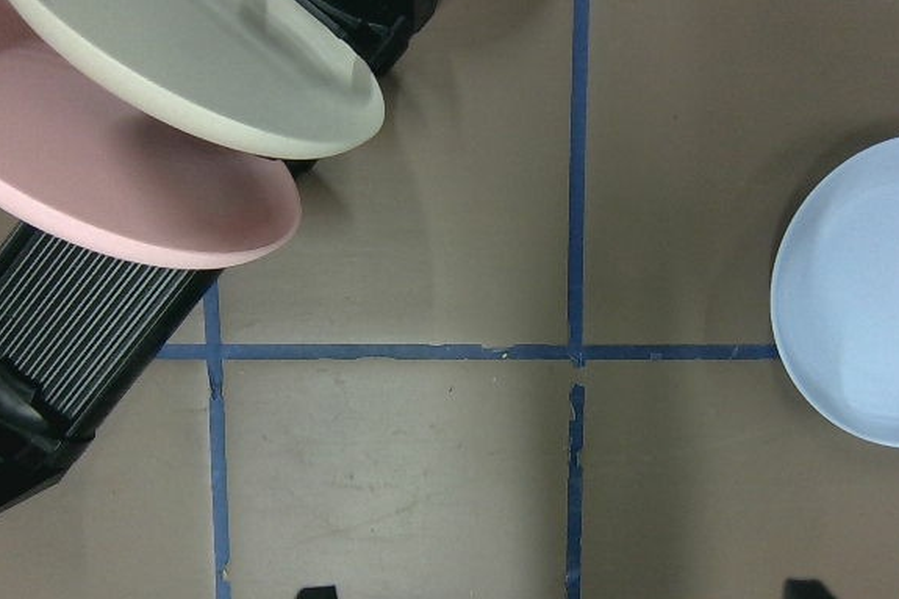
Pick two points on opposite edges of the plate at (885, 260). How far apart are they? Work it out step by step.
True size ≈ 19.1 cm
Edge pixels: (882, 143), (882, 443)
Apparent size = 443 − 143 = 300 px
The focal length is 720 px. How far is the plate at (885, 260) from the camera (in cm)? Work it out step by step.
Distance from the camera = focal length × true size ÷ apparent size = 720 × 19.1 ÷ 300 = 45.8 cm
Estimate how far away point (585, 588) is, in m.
0.504
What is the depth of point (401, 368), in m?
0.484
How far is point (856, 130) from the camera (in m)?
0.470
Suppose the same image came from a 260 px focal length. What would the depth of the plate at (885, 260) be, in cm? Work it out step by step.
Distance from the camera = focal length × true size ÷ apparent size = 260 × 19.1 ÷ 300 = 16.6 cm
